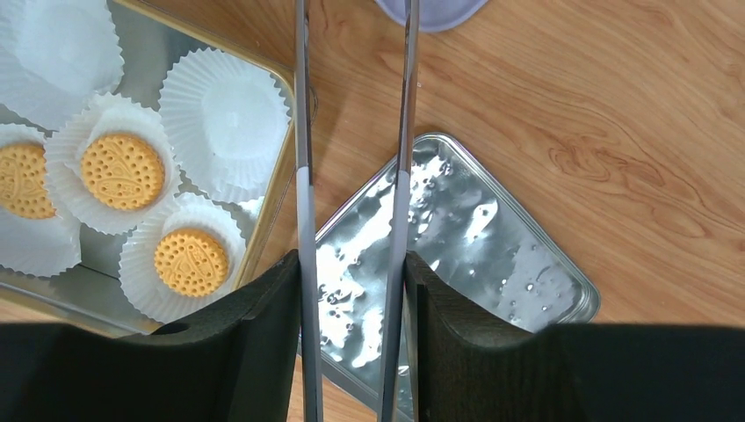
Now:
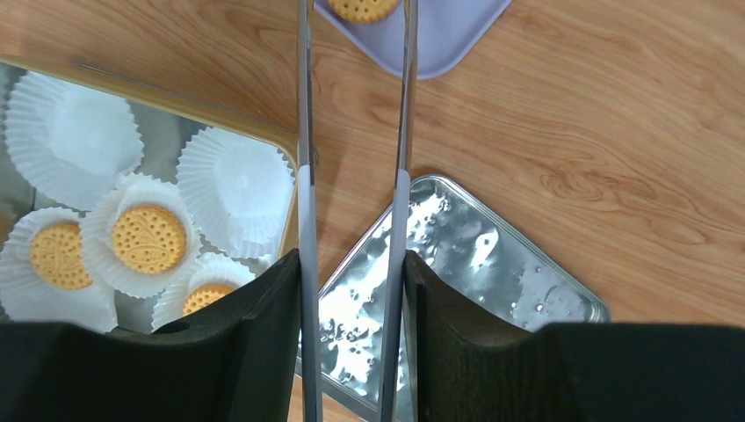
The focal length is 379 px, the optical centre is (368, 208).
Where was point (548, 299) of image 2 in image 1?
[540, 279]
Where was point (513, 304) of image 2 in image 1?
[504, 281]
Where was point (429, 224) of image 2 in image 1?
[427, 187]
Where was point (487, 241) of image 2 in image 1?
[485, 212]
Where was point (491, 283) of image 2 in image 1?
[484, 257]
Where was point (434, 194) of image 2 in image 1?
[437, 156]
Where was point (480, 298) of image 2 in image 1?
[471, 271]
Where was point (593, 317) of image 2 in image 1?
[582, 302]
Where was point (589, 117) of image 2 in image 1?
[608, 91]
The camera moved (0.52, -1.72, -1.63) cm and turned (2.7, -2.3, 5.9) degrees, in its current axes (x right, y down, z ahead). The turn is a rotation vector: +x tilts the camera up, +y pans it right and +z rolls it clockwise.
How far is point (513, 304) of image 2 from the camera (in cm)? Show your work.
Match in image 1: (504, 281)
Lens distortion: small
Corrected for the turn = (504, 281) rotated by (-2.7, 2.3, -5.9) degrees = (531, 285)
Shift in y = 285 − 304 = -19 px
Pixels from centre = 285 − 208 = 77 px
Depth = (focal length × move down − pixels from centre × move ahead) / shift = (379 × (-1.72) − 77 × (-1.63)) / (-19) = (-651.88 − (-125.51)) / (-19) = -526.37 / (-19) = 27.7 cm
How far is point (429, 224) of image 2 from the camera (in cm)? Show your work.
Match in image 1: (427, 187)
Lens distortion: small
Corrected for the turn = (427, 187) rotated by (-2.7, 2.3, -5.9) degrees = (441, 198)
Shift in y = 198 − 224 = -26 px
Pixels from centre = 198 − 208 = -10 px
Depth = (focal length × move down − pixels from centre × move ahead) / shift = (379 × (-1.72) − (-10) × (-1.63)) / (-26) = (-651.88 − 16.3) / (-26) = -668.18 / (-26) = 25.7 cm
